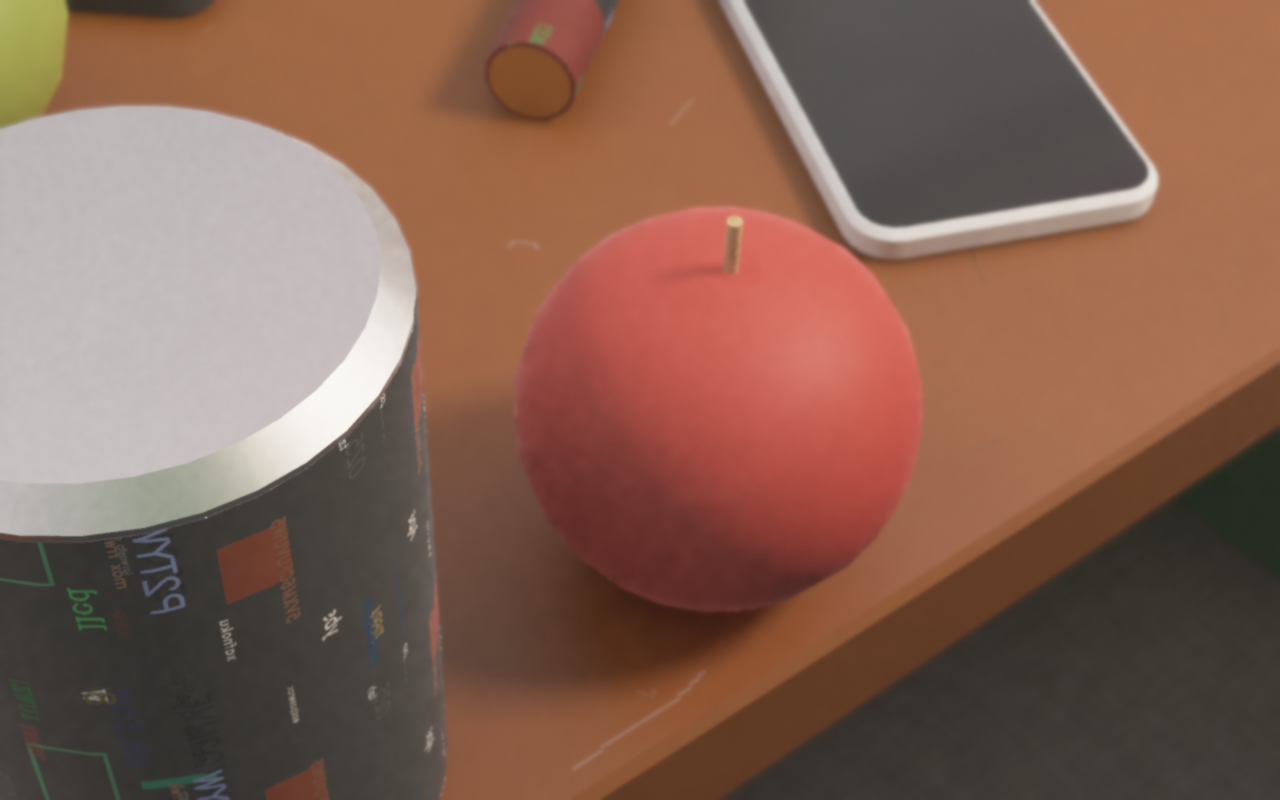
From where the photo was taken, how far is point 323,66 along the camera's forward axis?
437 millimetres

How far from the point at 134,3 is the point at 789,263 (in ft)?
0.696

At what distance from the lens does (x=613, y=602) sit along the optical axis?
0.334m

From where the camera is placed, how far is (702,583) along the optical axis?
0.303 metres

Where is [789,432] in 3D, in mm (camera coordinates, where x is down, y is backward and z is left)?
(5, -291, -23)

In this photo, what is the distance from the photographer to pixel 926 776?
103.3 centimetres

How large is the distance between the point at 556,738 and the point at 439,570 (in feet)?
0.135

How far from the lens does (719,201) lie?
0.410 m

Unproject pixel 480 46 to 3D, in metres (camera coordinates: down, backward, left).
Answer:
(-0.083, -0.445, 0.037)

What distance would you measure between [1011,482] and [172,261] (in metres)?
0.182

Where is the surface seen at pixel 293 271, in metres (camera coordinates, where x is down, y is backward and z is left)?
(-0.016, -0.229, 0.042)

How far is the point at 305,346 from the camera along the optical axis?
22.0 cm

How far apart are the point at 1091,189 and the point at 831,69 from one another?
0.066 metres

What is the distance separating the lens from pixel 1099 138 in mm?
416

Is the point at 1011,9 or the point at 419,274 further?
the point at 1011,9

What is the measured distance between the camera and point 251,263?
23.0 centimetres

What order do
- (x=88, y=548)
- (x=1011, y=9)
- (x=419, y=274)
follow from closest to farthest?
1. (x=88, y=548)
2. (x=419, y=274)
3. (x=1011, y=9)

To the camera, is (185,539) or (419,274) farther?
(419,274)

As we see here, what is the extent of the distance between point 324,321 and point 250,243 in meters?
0.017

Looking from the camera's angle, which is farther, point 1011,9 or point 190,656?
point 1011,9

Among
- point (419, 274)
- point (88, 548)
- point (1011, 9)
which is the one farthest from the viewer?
point (1011, 9)

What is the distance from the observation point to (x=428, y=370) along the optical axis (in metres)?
0.371

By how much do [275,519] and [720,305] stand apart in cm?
10.1
